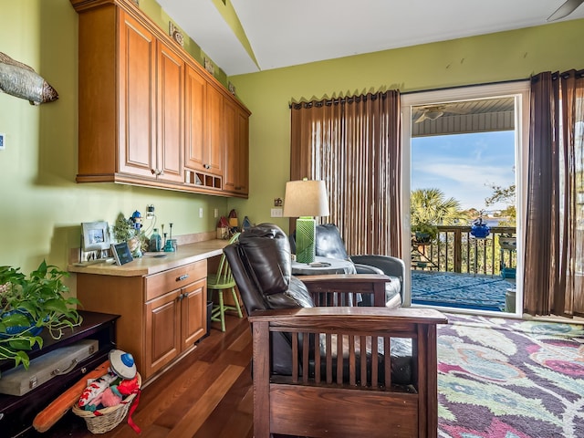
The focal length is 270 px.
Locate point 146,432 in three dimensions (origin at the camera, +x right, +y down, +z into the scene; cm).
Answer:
(-73, 108, 138)

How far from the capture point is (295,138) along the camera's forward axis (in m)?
3.45

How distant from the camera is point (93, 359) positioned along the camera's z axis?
1.57m

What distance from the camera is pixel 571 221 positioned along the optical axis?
8.77ft

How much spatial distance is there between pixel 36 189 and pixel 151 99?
935 millimetres

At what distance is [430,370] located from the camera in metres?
1.08

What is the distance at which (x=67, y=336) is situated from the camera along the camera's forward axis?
4.64ft

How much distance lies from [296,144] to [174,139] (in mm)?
1586

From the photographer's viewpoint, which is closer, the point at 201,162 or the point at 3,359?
the point at 3,359

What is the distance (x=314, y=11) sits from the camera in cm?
276

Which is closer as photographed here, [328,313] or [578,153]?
[328,313]

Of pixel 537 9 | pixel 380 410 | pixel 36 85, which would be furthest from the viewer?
pixel 537 9

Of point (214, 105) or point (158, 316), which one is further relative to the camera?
point (214, 105)

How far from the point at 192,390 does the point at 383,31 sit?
372cm

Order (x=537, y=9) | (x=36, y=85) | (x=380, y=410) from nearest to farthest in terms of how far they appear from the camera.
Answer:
(x=380, y=410) < (x=36, y=85) < (x=537, y=9)

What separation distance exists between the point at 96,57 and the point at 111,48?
0.14 m

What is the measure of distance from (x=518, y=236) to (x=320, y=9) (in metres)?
3.13

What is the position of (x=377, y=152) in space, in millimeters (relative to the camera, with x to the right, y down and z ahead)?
(981, -760, 3148)

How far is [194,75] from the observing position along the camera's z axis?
252 centimetres

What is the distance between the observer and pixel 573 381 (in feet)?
5.92

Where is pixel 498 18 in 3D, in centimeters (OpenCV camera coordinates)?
(208, -202, 276)

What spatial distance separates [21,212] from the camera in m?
1.54

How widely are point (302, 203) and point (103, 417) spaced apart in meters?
1.64
